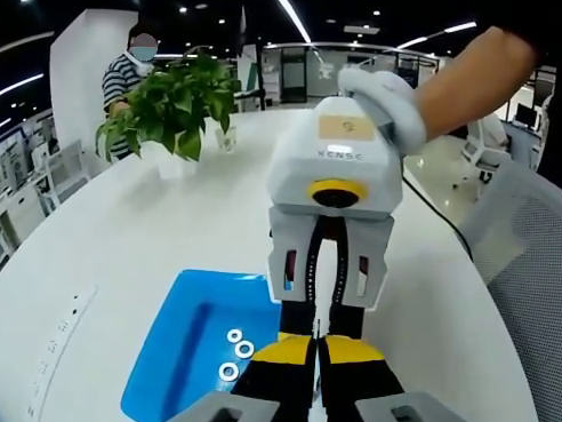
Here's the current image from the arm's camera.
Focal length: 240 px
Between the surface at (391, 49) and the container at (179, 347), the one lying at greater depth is the surface at (391, 49).
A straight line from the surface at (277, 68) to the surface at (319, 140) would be 6.48 m long.
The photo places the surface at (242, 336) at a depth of 0.22 m.
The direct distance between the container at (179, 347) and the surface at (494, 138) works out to 2.49 m.
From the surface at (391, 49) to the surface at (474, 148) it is 4.70 m.
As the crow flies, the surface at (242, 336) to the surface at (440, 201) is 2.24 m.
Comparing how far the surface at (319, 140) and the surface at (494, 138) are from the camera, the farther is the surface at (494, 138).
